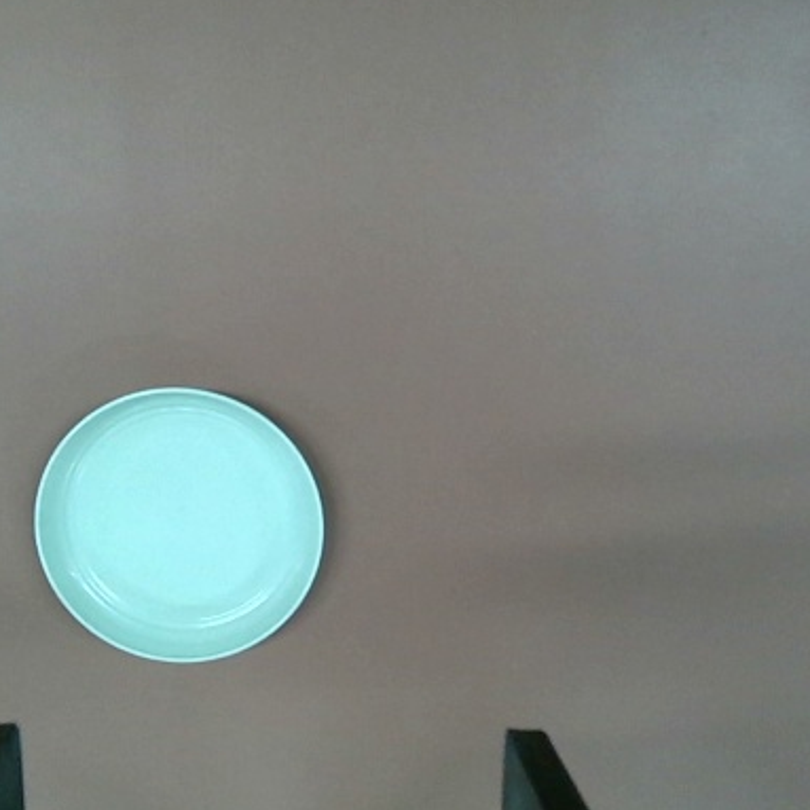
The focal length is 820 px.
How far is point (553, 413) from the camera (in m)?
0.573
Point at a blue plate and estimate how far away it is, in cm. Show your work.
Position in the image: (180, 514)
Endpoints: (37, 524), (322, 524)
Apparent span = 322 - 37 = 285 px
Actual span ≈ 19.8 cm
Depth = focal length × actual span / apparent span = 820 × 19.8 / 285 = 57.0 cm
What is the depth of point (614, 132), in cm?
53.3
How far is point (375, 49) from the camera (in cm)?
52.3
